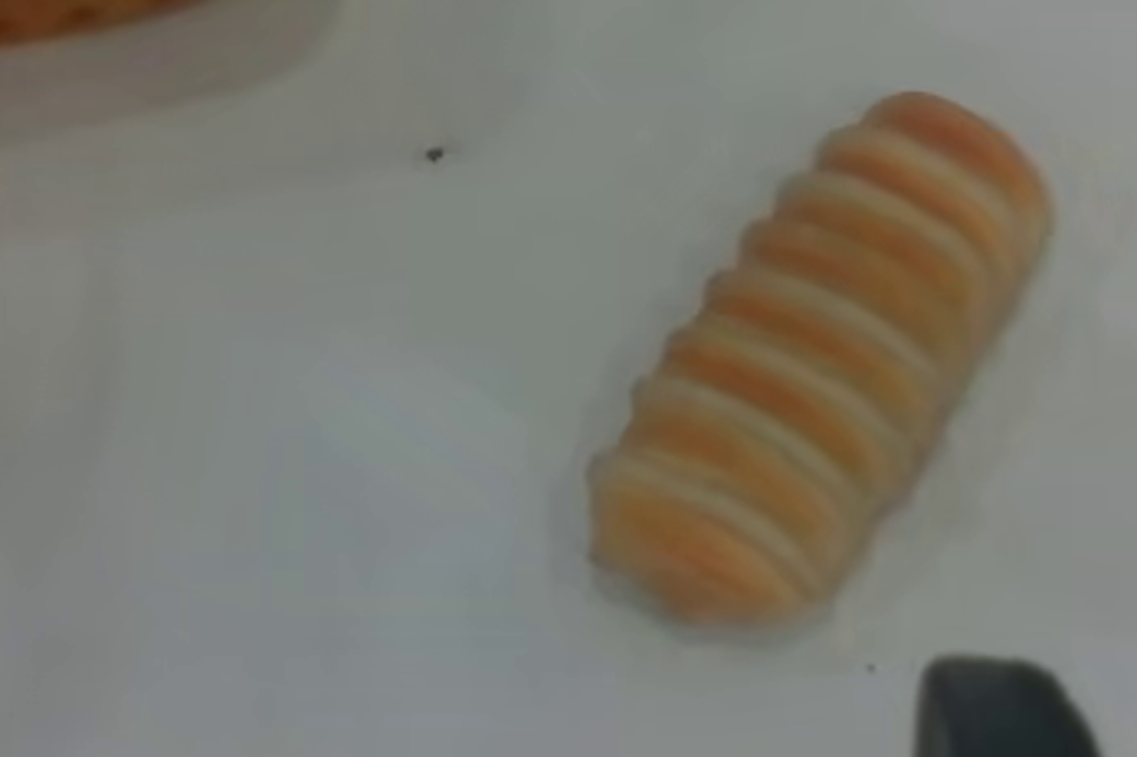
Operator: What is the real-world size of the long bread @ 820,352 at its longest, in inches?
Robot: 5.6 inches
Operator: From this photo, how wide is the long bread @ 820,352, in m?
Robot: 0.063 metres
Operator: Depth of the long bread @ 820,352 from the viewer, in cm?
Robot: 45.3 centimetres
